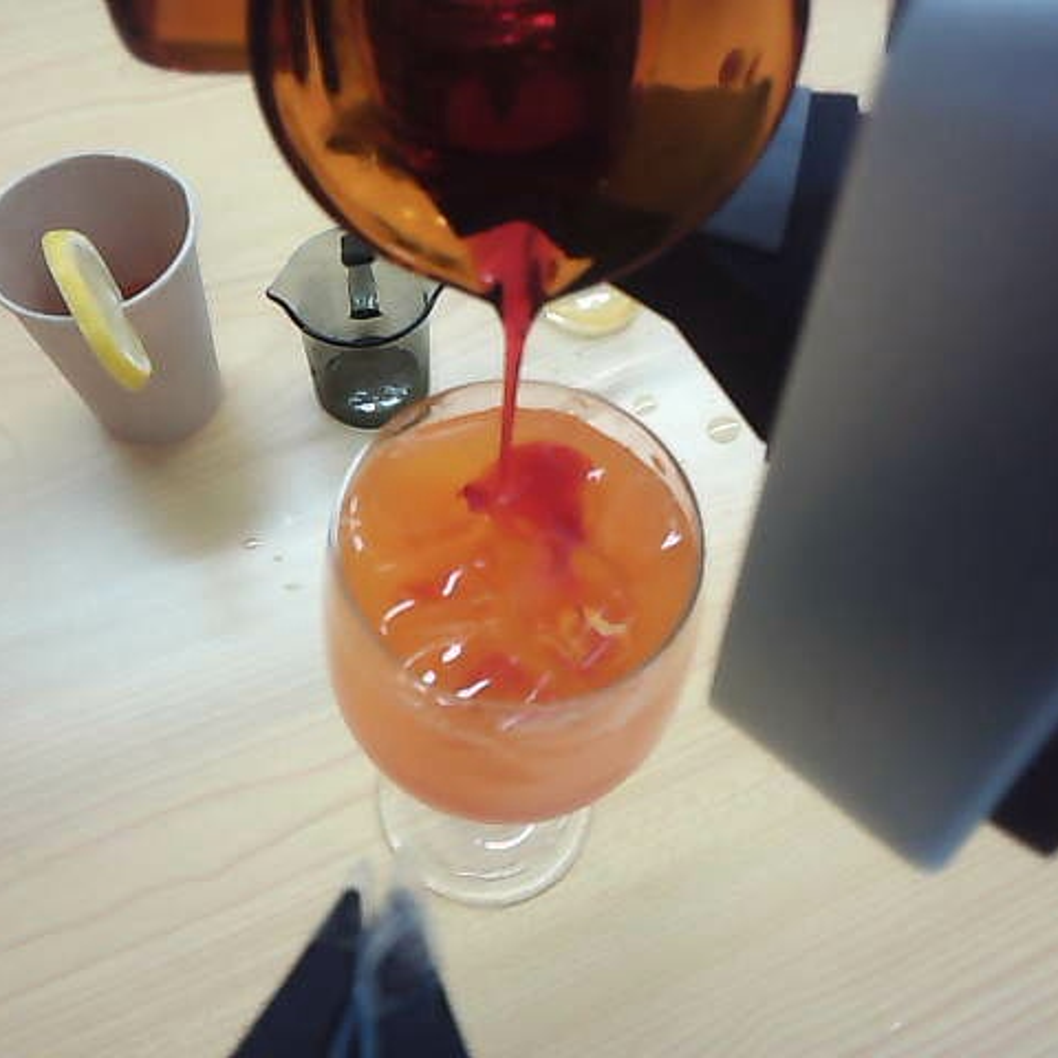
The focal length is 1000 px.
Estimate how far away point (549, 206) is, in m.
0.130
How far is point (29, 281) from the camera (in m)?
0.359
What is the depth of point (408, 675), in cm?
15.9
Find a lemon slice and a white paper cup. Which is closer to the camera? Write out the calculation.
Lemon slice: pixel (89, 292), depth ≈ 29.9 cm
White paper cup: pixel (128, 203), depth ≈ 37.0 cm
Compare the depths: 29.9 < 37.0
Closer to the camera: lemon slice
